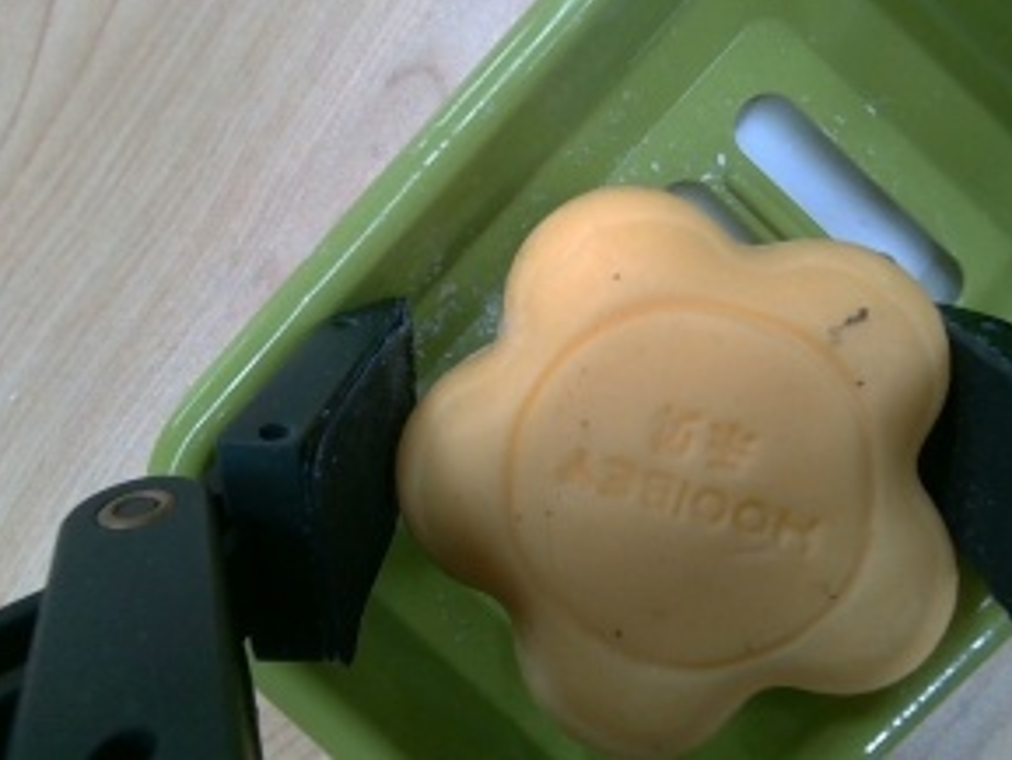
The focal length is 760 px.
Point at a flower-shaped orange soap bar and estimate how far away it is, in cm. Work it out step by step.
Position in the image: (660, 485)
Edge pixels: (400, 480), (911, 463)
Span in the image = sqrt((911 - 400)^2 + (480 - 463)^2) = 511 px
Real span ≈ 4.7 cm
Distance from the camera = focal length * real span / span in the image = 760 * 4.7 / 511 = 7.0 cm
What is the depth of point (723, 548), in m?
0.066
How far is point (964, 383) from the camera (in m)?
0.075
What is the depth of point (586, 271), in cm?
6.3
